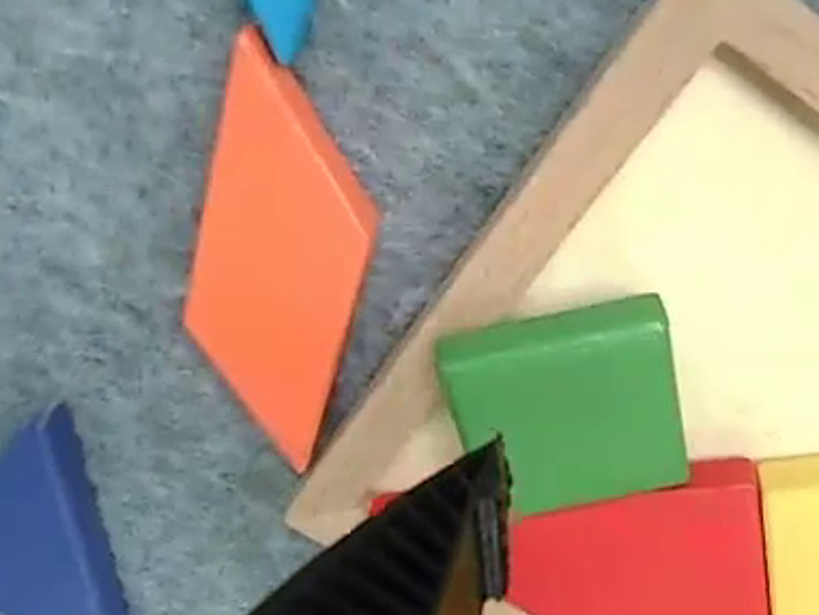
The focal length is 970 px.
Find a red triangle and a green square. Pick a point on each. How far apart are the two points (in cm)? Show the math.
Red triangle: pixel (654, 575), depth ≈ 17.4 cm
Green square: pixel (572, 385), depth ≈ 15.0 cm
Offset in the image plane ≈ 3.8 cm
Depth offset = 17.4 − 15.0 = 2.4 cm
Total distance = √(offset in the image plane² + depth offset²) = √(3.8² + 2.4²) = 4.5 cm
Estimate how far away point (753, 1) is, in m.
0.13
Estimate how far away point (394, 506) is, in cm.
11.4
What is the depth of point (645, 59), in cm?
13.2
